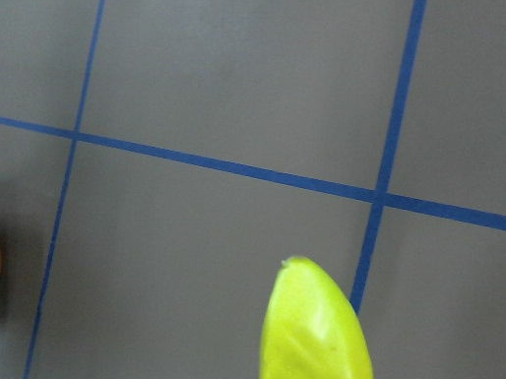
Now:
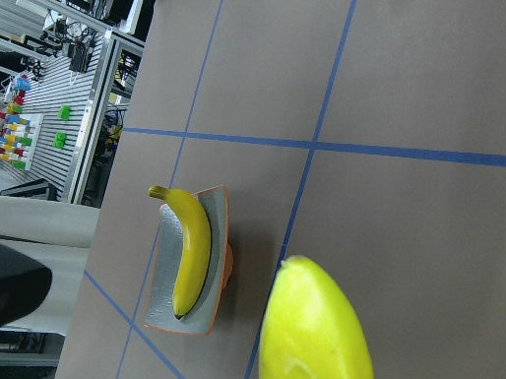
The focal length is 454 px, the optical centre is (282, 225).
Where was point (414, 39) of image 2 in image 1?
[164, 34]
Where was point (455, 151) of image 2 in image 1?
[200, 154]
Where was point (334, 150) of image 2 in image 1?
[95, 142]
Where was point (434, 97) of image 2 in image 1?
[182, 98]
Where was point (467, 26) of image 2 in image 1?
[207, 29]
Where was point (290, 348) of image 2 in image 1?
moved
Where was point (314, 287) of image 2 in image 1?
moved
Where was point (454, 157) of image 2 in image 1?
[199, 160]
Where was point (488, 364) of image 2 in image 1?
[228, 352]
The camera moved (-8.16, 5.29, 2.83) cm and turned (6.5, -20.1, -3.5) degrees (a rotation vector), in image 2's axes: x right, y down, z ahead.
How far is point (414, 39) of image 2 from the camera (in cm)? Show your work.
Same point in image 1: (164, 34)
Lens distortion: small
With the camera's turn undone = (164, 34) rotated by (-6.5, 20.1, 3.5) degrees = (337, 94)
Disparity in x = 337 - 414 = -77 px
Pixels from centre = 337 - 282 = 55 px
Depth = (focal length * move right - pixels from centre * move ahead) / disparity = (454 * (-8.16) - 55 * 2.83) / (-77) = (-3704.64 - 155.65) / (-77) = -3860.29 / (-77) = 50.1 cm
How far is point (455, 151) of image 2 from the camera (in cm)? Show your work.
Same point in image 1: (200, 154)
Lens distortion: small
With the camera's turn undone = (200, 154) rotated by (-6.5, 20.1, 3.5) degrees = (364, 207)
Disparity in x = 364 - 455 = -91 px
Pixels from centre = 364 - 282 = 82 px
Depth = (focal length * move right - pixels from centre * move ahead) / disparity = (454 * (-8.16) - 82 * 2.83) / (-91) = (-3704.64 - 232.06) / (-91) = -3936.7 / (-91) = 43.3 cm
